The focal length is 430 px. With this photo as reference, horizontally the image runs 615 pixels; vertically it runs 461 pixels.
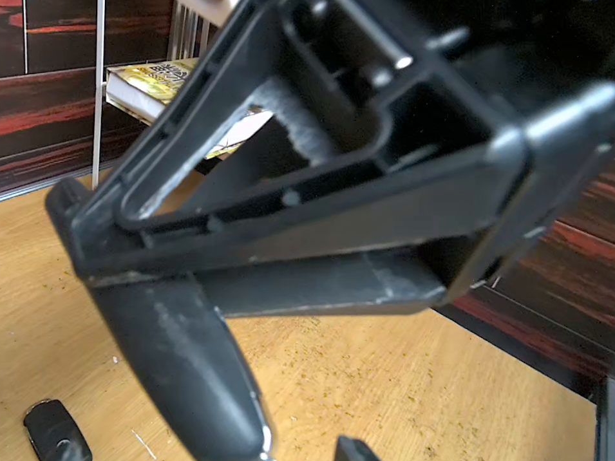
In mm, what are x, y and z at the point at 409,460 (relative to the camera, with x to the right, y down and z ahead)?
(84, 192, 429)

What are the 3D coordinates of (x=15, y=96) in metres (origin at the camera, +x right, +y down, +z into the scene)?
(-0.404, -0.176, 0.523)

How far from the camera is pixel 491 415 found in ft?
1.660

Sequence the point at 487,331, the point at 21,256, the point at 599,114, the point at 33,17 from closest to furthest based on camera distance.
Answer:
the point at 599,114 < the point at 21,256 < the point at 33,17 < the point at 487,331

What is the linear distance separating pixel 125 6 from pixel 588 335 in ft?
2.411

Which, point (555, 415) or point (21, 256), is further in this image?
point (555, 415)

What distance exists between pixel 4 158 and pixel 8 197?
0.055 m

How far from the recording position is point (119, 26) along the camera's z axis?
62.8 cm

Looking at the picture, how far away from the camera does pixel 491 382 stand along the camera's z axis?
1.783ft

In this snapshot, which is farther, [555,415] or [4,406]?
[555,415]

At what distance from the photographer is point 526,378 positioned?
22.23 inches

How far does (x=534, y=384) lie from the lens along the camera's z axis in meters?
0.561

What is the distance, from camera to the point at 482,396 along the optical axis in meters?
0.524

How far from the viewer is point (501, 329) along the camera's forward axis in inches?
24.75

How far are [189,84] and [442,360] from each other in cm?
51.3

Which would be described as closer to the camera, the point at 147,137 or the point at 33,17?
the point at 147,137

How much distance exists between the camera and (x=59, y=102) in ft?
1.942

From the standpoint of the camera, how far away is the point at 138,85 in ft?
1.486

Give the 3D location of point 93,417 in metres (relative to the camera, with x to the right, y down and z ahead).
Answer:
(-0.184, 0.152, 0.346)

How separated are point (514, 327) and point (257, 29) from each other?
0.606 meters

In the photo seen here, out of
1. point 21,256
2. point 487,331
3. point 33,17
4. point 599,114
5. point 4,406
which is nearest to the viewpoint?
point 599,114

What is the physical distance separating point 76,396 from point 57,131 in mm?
431

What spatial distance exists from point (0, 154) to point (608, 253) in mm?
756
